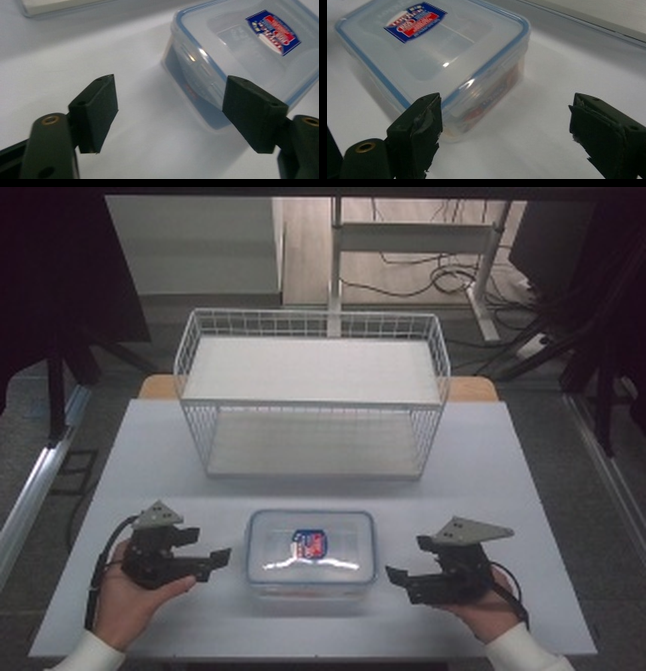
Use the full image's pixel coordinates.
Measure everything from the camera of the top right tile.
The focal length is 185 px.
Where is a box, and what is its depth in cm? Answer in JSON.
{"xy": [429, 47], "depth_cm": 16.2}
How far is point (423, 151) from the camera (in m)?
0.073
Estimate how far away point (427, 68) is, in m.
0.150
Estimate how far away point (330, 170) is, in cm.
18.4
